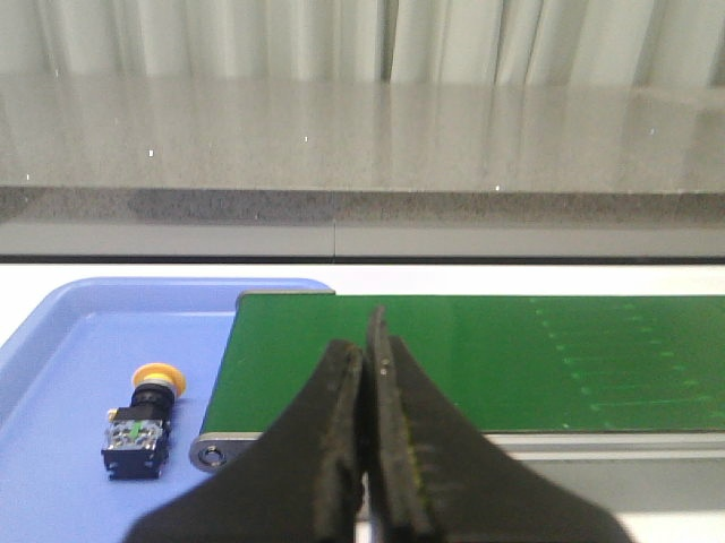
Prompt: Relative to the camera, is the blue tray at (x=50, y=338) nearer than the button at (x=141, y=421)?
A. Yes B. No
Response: B

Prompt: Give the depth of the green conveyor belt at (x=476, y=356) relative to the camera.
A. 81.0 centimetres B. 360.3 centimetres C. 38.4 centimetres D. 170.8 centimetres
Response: C

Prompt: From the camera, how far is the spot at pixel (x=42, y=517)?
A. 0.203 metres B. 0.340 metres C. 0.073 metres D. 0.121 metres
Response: B

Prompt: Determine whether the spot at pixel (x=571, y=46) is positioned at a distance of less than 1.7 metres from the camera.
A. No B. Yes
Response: B

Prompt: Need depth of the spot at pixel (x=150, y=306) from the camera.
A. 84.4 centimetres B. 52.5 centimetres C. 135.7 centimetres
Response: B

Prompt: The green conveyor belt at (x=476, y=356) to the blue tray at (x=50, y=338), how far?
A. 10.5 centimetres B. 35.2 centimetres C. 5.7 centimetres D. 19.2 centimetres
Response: B

